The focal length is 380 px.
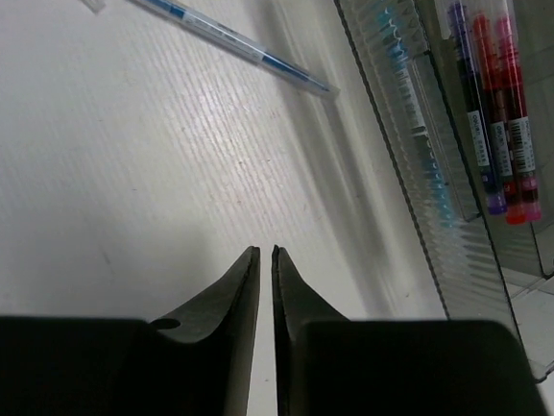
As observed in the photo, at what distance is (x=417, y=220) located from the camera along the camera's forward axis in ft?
0.640

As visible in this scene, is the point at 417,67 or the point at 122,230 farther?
the point at 122,230

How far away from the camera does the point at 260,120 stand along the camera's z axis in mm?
230

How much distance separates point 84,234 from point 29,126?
0.205 ft

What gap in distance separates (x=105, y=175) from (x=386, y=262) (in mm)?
187

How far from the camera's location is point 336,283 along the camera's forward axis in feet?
0.818

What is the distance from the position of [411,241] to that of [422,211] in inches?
3.34

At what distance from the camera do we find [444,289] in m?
0.200

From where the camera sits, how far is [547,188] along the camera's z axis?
11.57 inches

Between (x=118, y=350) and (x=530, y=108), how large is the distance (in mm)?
337

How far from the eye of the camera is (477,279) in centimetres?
16.9

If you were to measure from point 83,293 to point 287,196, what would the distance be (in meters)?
0.129

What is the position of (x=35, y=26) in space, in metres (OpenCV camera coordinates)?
(-0.124, -0.093, 0.194)

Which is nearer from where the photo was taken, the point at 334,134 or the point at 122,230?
the point at 122,230

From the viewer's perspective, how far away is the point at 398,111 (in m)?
0.169

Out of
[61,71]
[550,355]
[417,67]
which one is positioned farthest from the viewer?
[61,71]

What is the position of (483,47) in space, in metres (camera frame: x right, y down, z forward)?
(0.107, -0.083, 0.193)

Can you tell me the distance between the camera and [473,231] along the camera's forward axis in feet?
0.516

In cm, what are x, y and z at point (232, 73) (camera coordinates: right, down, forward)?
(-2.6, -7.9, 22.3)

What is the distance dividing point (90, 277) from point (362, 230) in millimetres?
168

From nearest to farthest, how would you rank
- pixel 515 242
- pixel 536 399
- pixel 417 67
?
pixel 536 399
pixel 417 67
pixel 515 242

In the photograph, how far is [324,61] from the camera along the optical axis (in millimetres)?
239

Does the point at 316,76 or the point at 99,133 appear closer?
the point at 99,133
